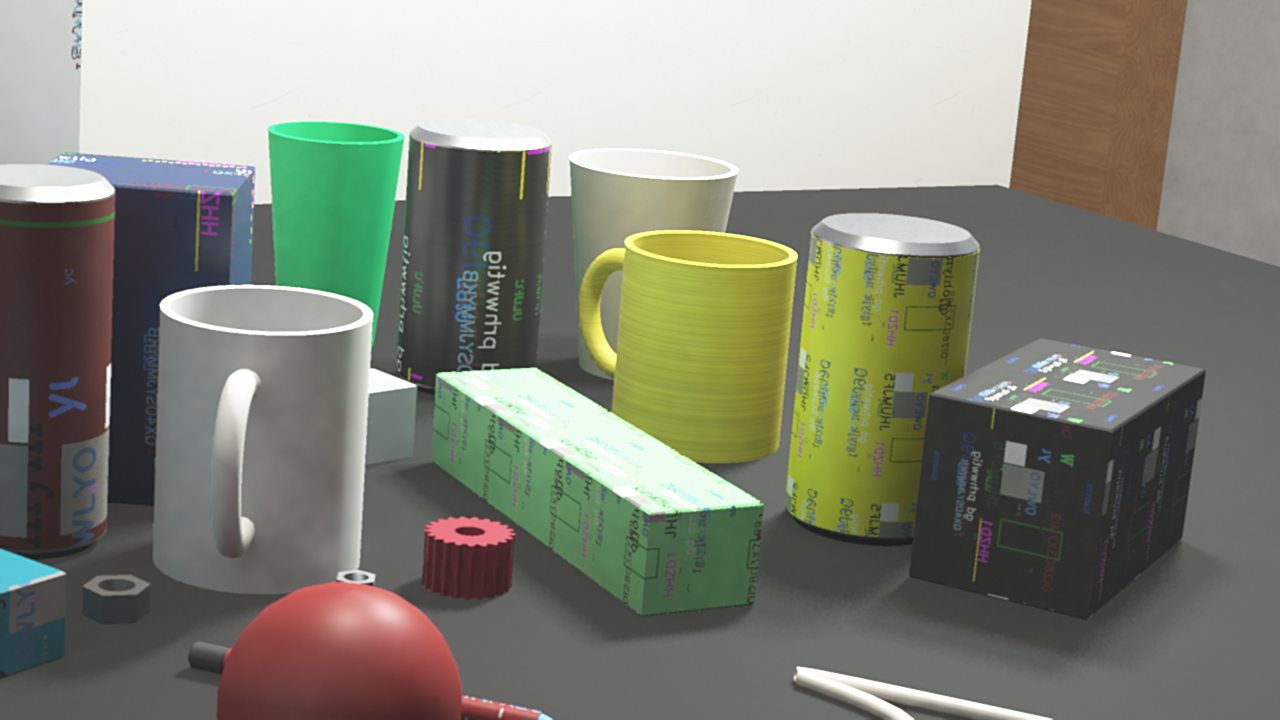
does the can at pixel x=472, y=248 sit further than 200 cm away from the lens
Nope.

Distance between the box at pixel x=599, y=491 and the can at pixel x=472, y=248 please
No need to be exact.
Best guess: 25 cm.

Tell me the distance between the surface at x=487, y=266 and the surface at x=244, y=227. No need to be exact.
I'd say 18 cm.

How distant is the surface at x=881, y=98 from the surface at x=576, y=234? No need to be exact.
65 cm or so.

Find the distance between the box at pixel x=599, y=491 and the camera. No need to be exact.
Around 85 cm.

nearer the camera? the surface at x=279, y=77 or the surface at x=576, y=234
Should be the surface at x=576, y=234.

